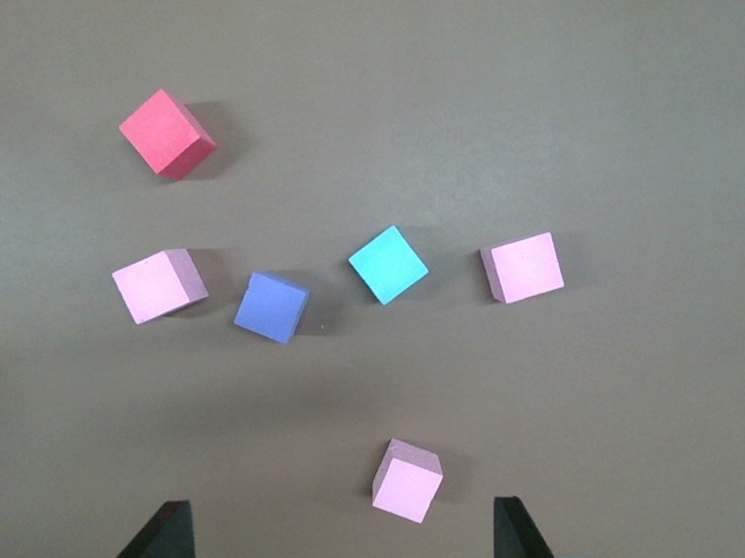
the pale pink foam cube located at [408, 475] lateral position vs fingertips = Right 4.8 centimetres
fingertips to the turquoise cube located at [389, 264] = 37.8 centimetres
the pale pink foam cube located at [408, 475] forward separation from the jaw tips along the gripper's pointing direction = 37.4 centimetres
